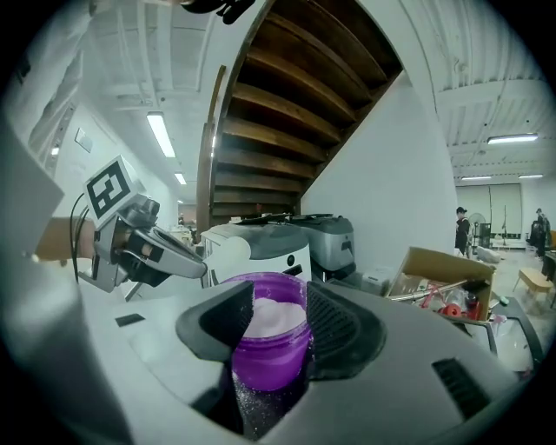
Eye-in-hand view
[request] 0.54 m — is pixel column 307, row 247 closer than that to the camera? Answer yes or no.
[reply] No.
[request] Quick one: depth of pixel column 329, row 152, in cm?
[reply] 142.0 cm.
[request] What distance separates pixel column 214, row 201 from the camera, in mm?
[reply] 1447 mm.
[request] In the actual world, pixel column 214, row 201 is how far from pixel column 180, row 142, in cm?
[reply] 177.4 cm.
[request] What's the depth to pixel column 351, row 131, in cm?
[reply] 115.2 cm.
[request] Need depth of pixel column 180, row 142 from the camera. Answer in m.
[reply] 1.975 m.
